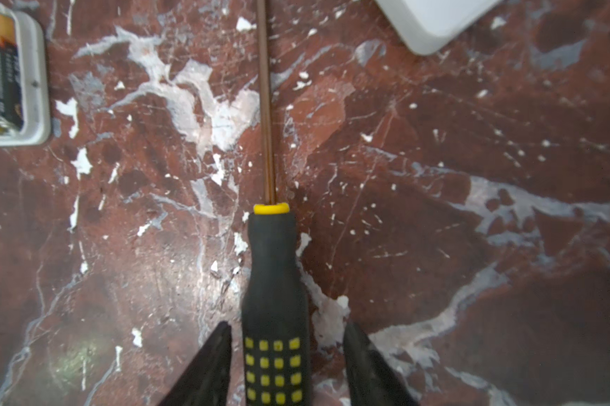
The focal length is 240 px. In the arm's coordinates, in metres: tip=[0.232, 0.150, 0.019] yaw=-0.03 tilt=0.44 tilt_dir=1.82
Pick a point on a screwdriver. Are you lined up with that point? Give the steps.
Screwdriver: pixel (275, 324)
Where the gripper would land: (281, 333)
Error right in the picture: about 0.000 m
Error up in the picture: about 0.010 m
Picture right, in the arm's axes = (cos(yaw), sin(yaw)) = (cos(-0.03), sin(-0.03)) = (1.000, -0.030)
Picture up, in the arm's axes = (-sin(yaw), cos(yaw)) = (0.030, 1.000)
Move = error right * picture right + error up * picture up = 0.000 * (1.000, -0.030) + 0.010 * (0.030, 1.000) = (0.000, 0.010) m
New position = tip + move = (0.232, 0.150) + (0.000, 0.010) = (0.232, 0.160) m
Distance to move = sqrt(0.000^2 + 0.010^2) = 0.010 m
Lined up (within 0.02 m)? 0.010 < 0.02, so yes
